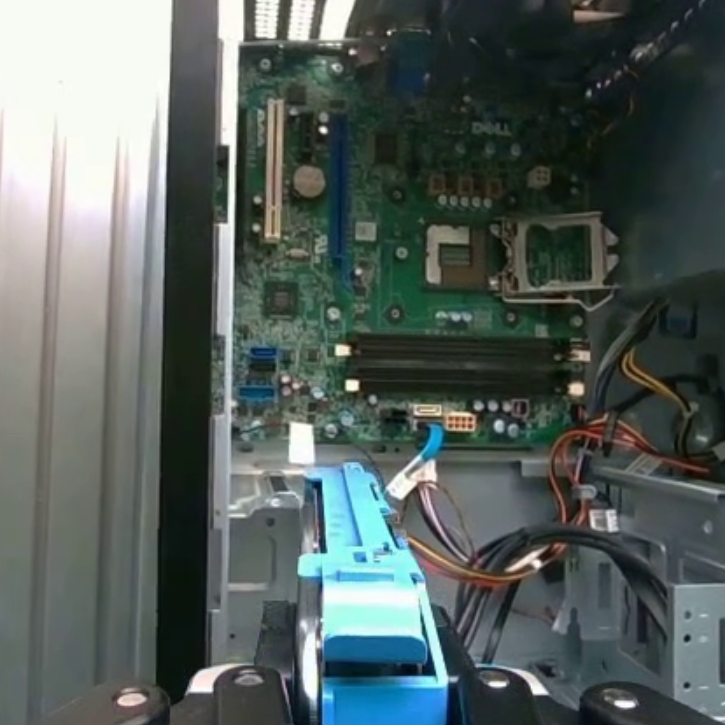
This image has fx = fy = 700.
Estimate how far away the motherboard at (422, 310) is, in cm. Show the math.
True span ≈ 21.5 cm
Edges: (419, 438), (429, 96)
Apparent span = √((429 − 419)² + (438 − 96)²) = 342 px
Distance = focal length × true span / apparent span = 700 × 21.5 / 342 = 44.0 cm
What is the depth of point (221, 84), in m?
0.274
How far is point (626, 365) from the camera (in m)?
0.423
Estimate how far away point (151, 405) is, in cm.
43.3
